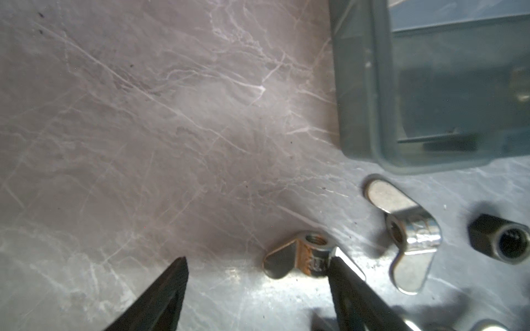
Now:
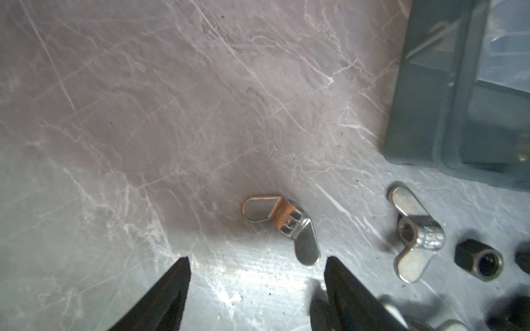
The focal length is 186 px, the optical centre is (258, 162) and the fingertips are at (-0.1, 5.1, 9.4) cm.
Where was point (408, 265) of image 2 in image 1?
[405, 273]
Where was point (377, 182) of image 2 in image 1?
[348, 182]
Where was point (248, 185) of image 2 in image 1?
[206, 229]
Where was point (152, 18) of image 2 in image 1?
[66, 93]
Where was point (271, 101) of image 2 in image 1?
[205, 134]
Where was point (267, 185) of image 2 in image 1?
[226, 223]
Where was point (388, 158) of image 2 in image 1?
[348, 155]
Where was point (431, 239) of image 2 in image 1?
[424, 235]
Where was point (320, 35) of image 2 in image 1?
[236, 45]
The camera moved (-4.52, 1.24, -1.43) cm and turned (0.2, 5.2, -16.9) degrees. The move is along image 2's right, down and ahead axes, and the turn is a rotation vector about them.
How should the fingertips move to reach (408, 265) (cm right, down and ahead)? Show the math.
Same point in image 1: (405, 273)
Lens distortion: small
Without the rotation = (405, 273) rotated by (-0.2, -5.2, 16.9) degrees = (344, 301)
Disparity in x = 344 - 408 = -64 px
Pixels from centre = 344 - 258 = 86 px
Depth = (focal length * move right - pixels from centre * move ahead) / disparity = (186 * (-4.52) - 86 * (-1.43)) / (-64) = (-840.72 - (-122.98)) / (-64) = -717.74 / (-64) = 11.2 cm
Right of the camera: about 9.1 cm
Down from the camera: about 5.8 cm
From the fingertips = (right, down, depth) - fingertips = (9.1, 5.8, 11.2) - (-0.1, 5.1, 9.4) = (9.2, 0.7, 1.8) cm
Would the fingertips close on that exact spot? no
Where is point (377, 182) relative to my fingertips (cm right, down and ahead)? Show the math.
Same point in image 1: (348, 182)
Lens distortion: small
Without the rotation = (348, 182) rotated by (-0.2, -5.2, 16.9) degrees = (319, 204)
Disparity in x = 319 - 377 = -58 px
Pixels from centre = 319 - 258 = 61 px
Depth = (focal length * move right - pixels from centre * move ahead) / disparity = (186 * (-4.52) - 61 * (-1.43)) / (-58) = (-840.72 - (-87.23)) / (-58) = -753.49 / (-58) = 13.0 cm
Right of the camera = (x - centre x) * depth / focal length = (377 - 258) * 13.0 / 186 = 8.3 cm
Down from the camera = (y - centre y) * depth / focal length = (182 - 162) * 13.0 / 186 = 1.4 cm
From the fingertips = (right, down, depth) - fingertips = (8.3, 1.4, 13.0) - (-0.1, 5.1, 9.4) = (8.4, -3.7, 3.6) cm
Would the fingertips close on that exact spot? no
